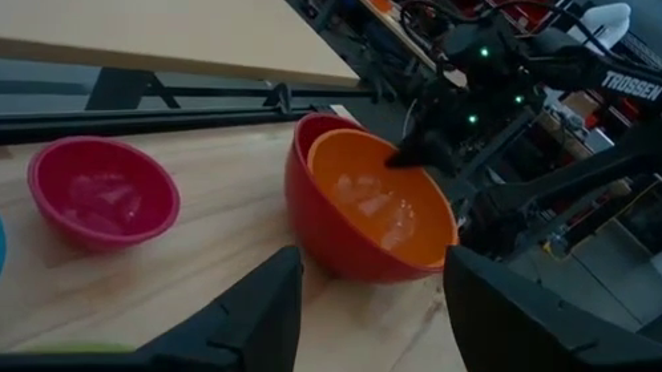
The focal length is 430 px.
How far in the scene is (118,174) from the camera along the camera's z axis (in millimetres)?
402

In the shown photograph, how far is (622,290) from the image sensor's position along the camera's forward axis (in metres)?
3.57

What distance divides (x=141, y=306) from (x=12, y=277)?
0.09 m

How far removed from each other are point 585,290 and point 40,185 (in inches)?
139.72

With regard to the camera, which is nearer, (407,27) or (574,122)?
(574,122)

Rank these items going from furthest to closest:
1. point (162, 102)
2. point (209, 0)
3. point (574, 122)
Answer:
point (574, 122)
point (162, 102)
point (209, 0)

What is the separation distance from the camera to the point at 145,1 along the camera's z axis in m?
0.65

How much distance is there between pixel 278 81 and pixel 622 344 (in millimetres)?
793

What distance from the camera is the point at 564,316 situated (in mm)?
67

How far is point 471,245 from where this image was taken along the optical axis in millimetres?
686

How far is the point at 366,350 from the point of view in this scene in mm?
484

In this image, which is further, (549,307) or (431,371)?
(431,371)

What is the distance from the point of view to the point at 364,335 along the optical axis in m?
0.50

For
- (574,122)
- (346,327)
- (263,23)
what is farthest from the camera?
(574,122)

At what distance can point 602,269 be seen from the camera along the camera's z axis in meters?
3.68

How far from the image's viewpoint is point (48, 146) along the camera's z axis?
351 millimetres

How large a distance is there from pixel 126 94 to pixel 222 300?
1107mm

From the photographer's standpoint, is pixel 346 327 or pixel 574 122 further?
pixel 574 122

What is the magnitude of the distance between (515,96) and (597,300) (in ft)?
10.59

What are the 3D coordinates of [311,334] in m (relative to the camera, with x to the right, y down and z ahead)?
(-0.020, 0.157, 0.454)

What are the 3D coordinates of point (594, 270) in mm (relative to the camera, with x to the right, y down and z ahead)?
(2205, 705, 3513)

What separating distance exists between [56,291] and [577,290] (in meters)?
3.40

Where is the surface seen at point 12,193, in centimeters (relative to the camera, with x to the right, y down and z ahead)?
(-26.5, 0.6, 36.1)
